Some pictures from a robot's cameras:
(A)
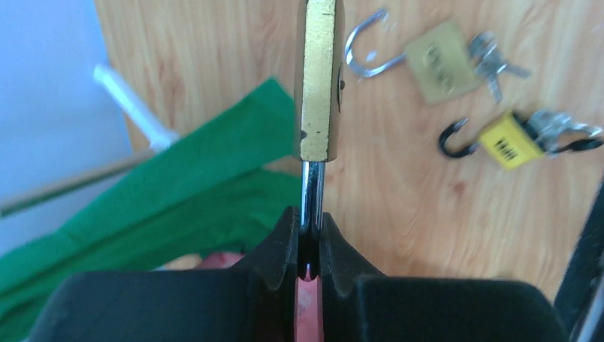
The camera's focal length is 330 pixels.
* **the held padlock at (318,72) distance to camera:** 90 mm
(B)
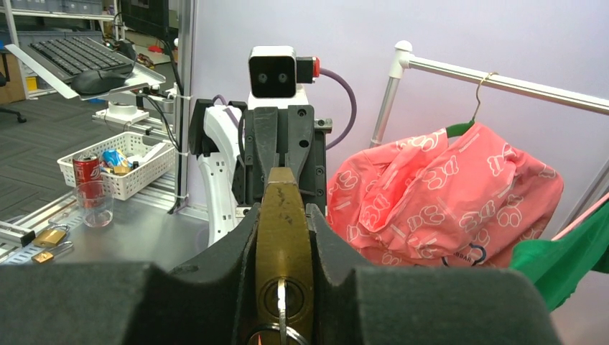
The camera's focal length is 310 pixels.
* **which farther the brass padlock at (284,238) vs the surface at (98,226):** The surface at (98,226)
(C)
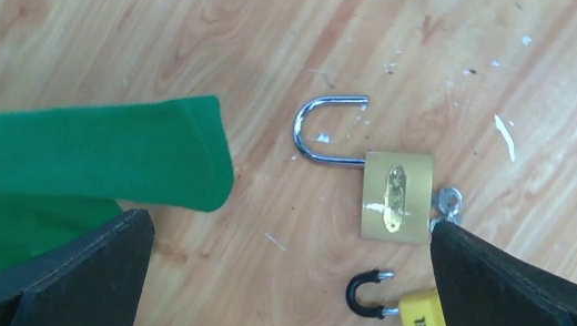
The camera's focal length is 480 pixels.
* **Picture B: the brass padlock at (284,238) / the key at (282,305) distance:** 20 mm
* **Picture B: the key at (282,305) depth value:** 89 mm
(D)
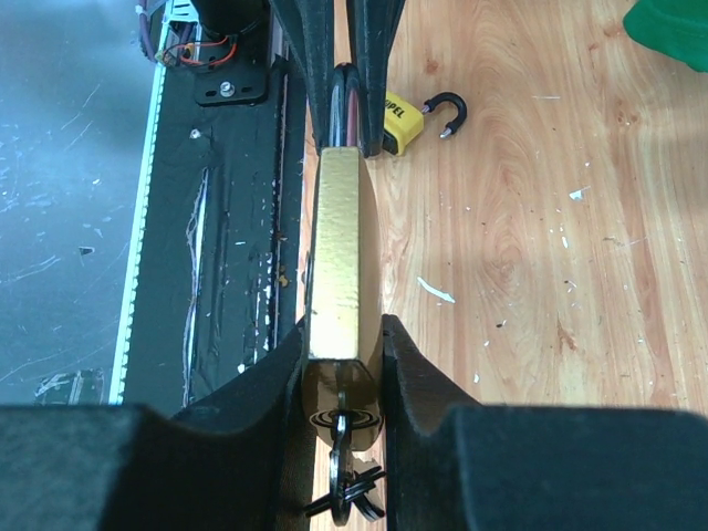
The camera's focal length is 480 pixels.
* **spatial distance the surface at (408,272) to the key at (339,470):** 283 mm
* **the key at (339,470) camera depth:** 97 mm
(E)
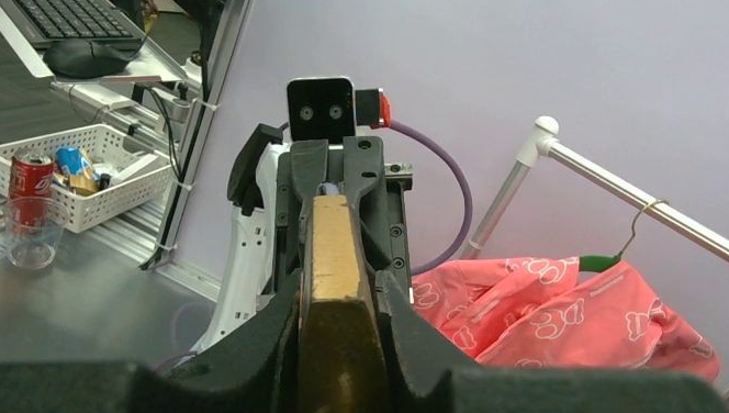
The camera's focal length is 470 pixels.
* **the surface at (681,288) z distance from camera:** 744 mm
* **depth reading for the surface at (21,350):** 635 mm
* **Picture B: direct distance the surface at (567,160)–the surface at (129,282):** 921 mm
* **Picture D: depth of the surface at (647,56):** 393 mm
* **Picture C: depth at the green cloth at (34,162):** 172 mm
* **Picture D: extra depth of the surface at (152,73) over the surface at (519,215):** 104 mm
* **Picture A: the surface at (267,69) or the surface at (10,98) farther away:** The surface at (10,98)
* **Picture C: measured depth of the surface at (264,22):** 401 mm
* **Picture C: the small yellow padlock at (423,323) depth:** 336 mm
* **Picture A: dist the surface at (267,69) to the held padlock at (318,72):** 347 mm
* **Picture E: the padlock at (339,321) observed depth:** 89 mm
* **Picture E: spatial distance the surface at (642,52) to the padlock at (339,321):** 720 mm
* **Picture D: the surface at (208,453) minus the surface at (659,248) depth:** -299 mm
